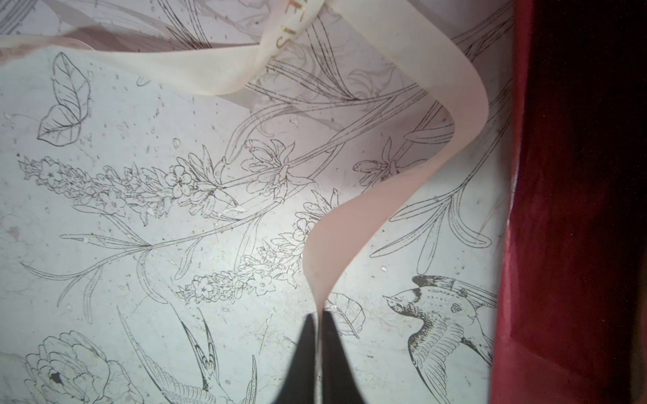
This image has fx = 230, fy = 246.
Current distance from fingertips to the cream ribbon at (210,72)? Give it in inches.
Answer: 6.0 in.
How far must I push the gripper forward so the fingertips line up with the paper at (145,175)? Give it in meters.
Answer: 0.099 m.
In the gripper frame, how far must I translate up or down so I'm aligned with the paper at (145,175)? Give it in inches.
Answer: Up: 0.9 in.
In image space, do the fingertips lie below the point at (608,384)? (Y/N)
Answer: N.
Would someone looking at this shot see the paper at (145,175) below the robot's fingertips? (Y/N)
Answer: N.
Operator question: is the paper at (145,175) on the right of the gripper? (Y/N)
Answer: N.
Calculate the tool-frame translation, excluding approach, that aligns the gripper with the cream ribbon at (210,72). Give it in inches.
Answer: Left: 2.6 in / up: 3.5 in.
